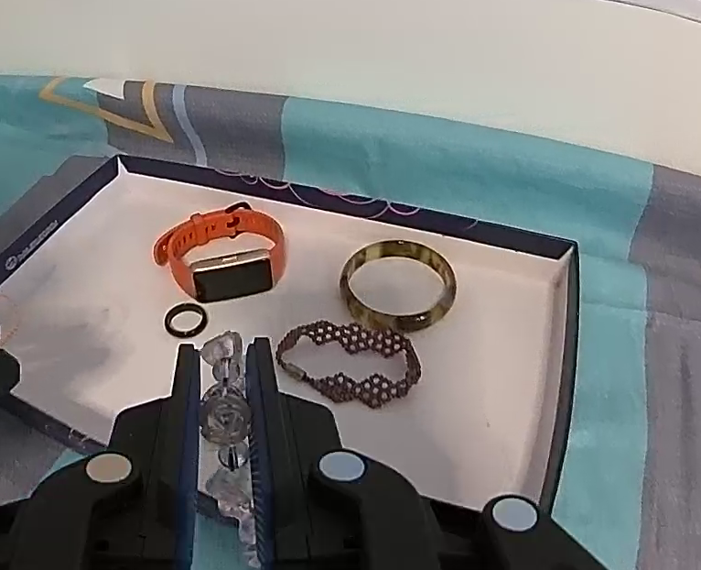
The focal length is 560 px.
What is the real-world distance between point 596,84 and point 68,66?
1.326 ft

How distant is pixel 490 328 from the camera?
0.27 meters

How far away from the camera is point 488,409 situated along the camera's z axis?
23.6cm

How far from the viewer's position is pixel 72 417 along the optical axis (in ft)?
0.73

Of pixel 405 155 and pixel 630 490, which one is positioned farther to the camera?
pixel 405 155

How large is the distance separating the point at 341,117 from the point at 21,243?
0.21 m

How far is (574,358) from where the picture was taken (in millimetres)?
219

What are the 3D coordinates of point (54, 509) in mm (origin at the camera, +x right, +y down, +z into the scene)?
(-37, 31, 63)

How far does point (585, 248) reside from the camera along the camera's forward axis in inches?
13.01

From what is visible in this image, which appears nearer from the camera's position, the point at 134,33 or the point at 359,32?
the point at 359,32

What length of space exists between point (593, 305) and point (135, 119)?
340 millimetres

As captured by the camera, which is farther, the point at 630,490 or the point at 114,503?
the point at 630,490

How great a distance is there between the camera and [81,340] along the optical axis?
9.97 inches

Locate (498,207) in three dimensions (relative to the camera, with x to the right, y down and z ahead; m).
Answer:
(0.093, -0.045, 0.338)

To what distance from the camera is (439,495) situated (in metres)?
0.21

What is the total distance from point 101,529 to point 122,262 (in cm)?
24.8

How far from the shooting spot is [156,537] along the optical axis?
0.224 feet
